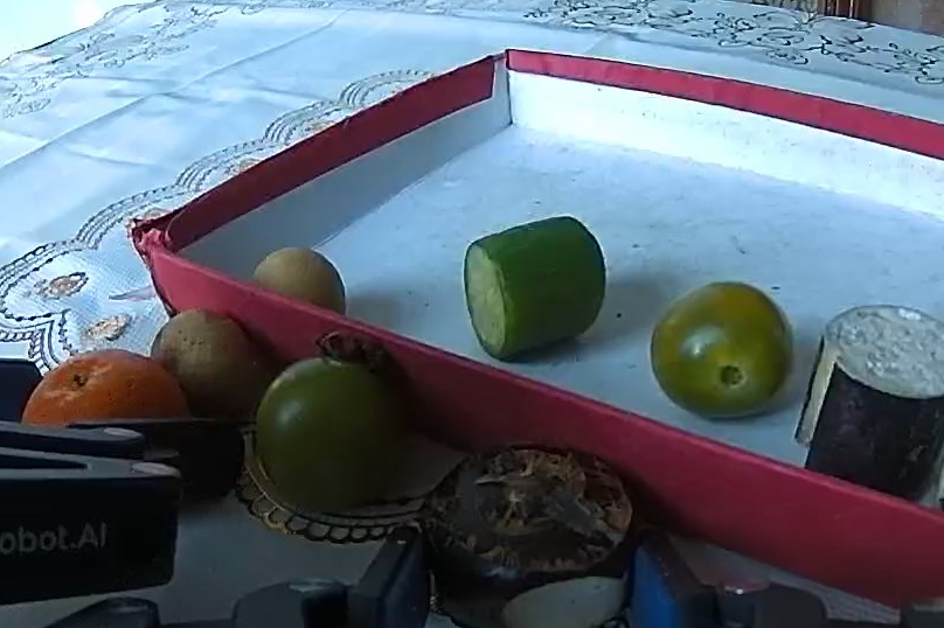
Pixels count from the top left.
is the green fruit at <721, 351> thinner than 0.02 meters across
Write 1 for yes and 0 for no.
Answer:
0
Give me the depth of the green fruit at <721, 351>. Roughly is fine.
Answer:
0.19 meters
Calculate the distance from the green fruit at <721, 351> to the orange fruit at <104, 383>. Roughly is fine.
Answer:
0.14 meters
